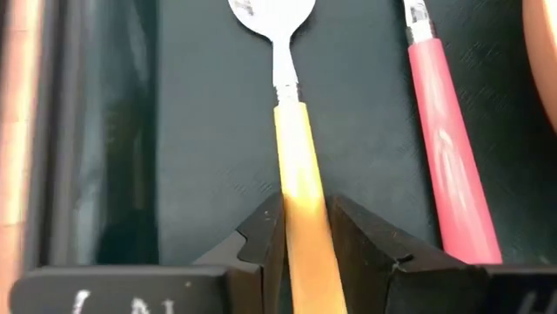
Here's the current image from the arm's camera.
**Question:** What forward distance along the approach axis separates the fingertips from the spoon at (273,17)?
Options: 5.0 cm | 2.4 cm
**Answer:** 5.0 cm

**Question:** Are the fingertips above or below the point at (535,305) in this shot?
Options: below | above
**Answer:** above

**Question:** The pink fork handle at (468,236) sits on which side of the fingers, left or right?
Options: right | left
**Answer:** right

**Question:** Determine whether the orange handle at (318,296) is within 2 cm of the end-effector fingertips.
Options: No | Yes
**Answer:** No

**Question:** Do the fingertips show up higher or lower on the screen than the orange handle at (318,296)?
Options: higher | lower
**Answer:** higher

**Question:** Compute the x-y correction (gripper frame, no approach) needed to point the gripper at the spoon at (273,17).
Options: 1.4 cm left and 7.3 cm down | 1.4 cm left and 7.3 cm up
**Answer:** 1.4 cm left and 7.3 cm up

